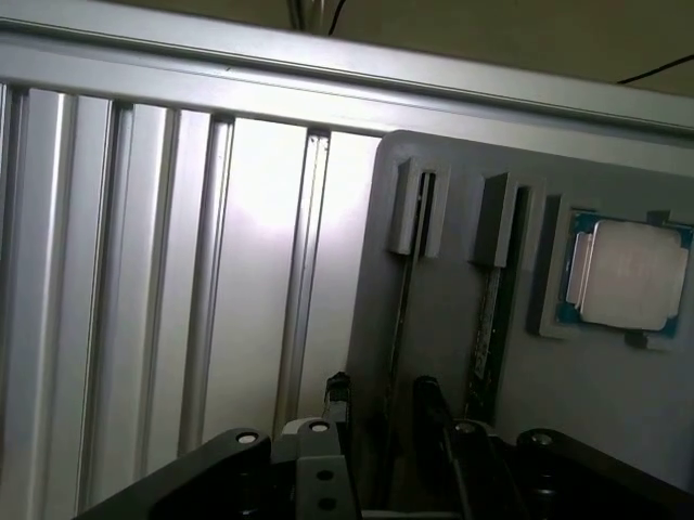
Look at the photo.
Query: What distance separates pixel (26,153) from pixel (40,169) in cm? Return JSON.
Result: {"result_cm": 0.8}
Query: What distance separates pixel (666,168) from pixel (303,353) in cm? Return JSON.
Result: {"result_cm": 17.9}
Query: What distance separates pixel (381,283) from pixel (269,189) in cm? Return JSON.
Result: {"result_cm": 6.1}
Query: what depth is pixel (381,283) at
Give it in cm. Return JSON.
Result: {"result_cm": 17.6}
